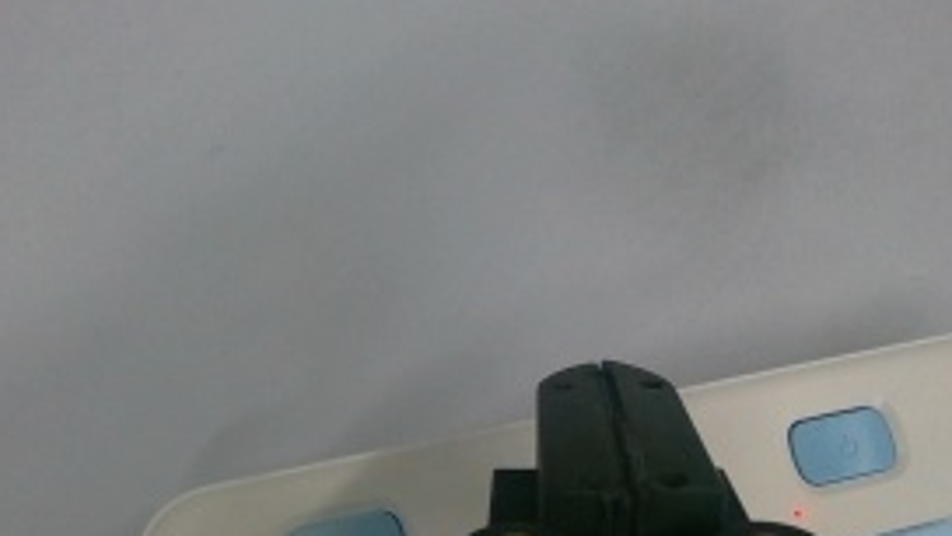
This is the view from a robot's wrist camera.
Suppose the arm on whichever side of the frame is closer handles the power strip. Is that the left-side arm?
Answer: no
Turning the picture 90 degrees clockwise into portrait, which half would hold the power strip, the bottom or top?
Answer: bottom
